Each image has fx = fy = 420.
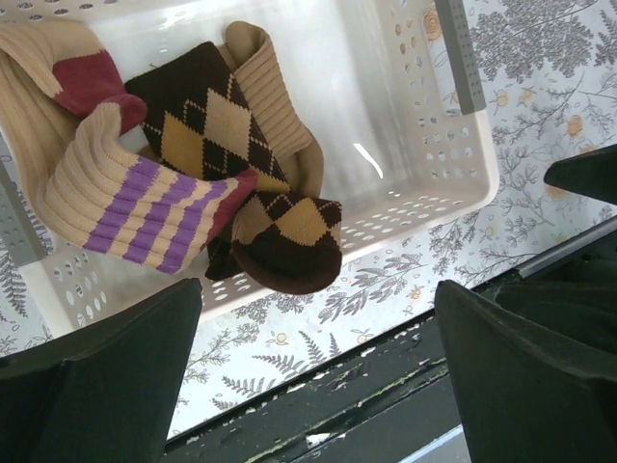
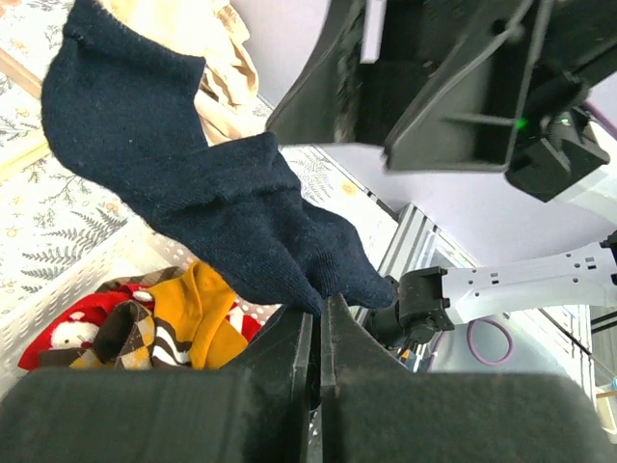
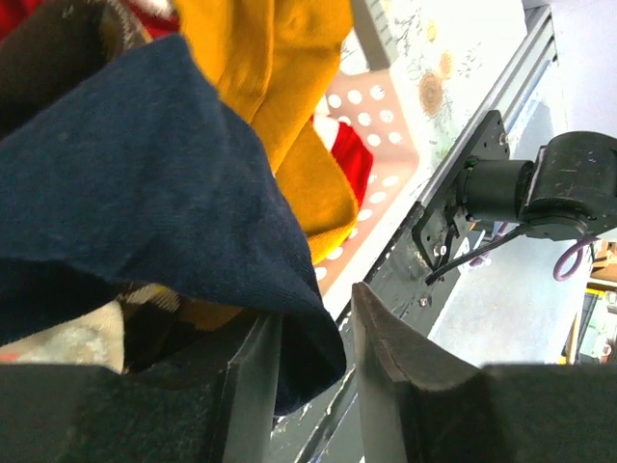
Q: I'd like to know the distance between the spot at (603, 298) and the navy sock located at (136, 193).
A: approx 449.6 centimetres
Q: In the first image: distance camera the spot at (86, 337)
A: Estimated at 9.3 centimetres.
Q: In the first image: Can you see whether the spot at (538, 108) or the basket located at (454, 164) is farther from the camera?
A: Looks like the spot at (538, 108).
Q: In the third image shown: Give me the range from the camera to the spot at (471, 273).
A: The spot at (471, 273) sits about 47.9 centimetres away.
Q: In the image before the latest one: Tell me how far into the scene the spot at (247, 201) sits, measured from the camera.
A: Roughly 12.0 centimetres from the viewpoint.
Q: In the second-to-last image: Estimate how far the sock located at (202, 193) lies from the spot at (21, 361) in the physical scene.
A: Somewhere around 36.5 centimetres.
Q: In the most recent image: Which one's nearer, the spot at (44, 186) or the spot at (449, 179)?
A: Going with the spot at (44, 186).
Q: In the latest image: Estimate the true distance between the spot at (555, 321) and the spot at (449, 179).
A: Close to 50.1 centimetres.
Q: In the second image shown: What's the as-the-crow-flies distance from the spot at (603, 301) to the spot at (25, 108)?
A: About 73.4 centimetres apart.
